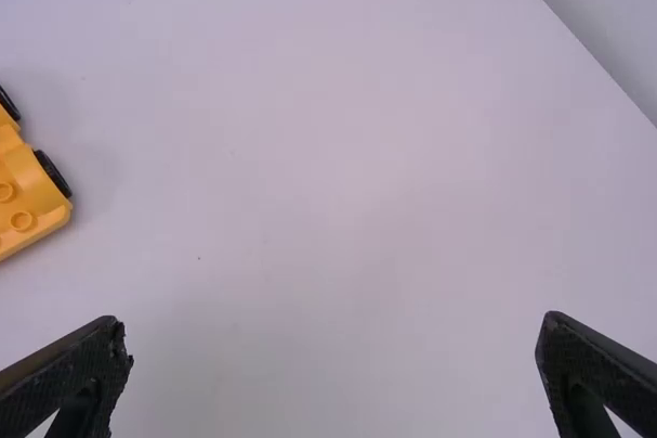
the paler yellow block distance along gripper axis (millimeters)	96
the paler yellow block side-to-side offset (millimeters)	137 to the left
